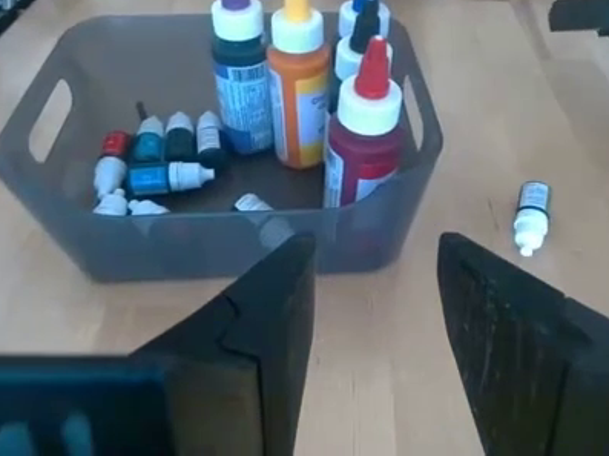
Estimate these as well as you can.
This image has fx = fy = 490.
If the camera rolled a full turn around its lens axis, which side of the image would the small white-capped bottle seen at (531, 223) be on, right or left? right
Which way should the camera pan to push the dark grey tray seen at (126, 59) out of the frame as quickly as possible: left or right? right
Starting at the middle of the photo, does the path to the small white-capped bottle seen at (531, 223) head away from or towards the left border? away from
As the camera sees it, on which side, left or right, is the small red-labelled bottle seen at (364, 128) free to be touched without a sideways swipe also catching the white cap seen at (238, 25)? right
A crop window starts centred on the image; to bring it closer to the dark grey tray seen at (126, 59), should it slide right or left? left
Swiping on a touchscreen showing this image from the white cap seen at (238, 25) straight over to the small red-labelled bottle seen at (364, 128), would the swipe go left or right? right
